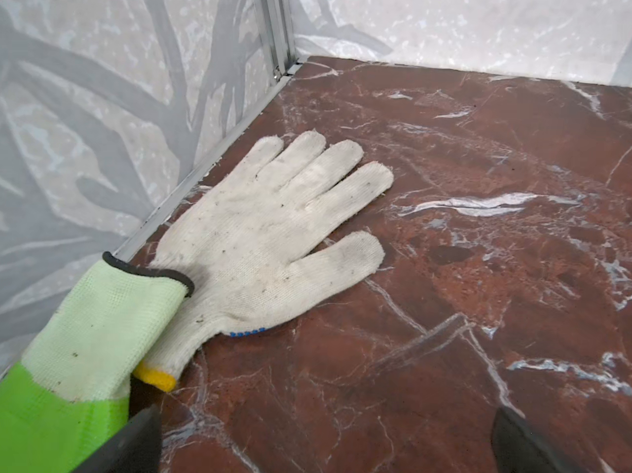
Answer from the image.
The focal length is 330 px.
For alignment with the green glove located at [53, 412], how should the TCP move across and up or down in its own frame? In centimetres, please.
Shift 13.0 cm to the left and 5.4 cm down.
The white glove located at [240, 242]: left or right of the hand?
My answer: left.
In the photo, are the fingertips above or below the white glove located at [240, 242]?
In the photo, the fingertips are below the white glove located at [240, 242].
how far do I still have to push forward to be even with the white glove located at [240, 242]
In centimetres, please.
14.0 cm in the pointing direction.
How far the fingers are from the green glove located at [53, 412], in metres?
Close to 0.149 m.
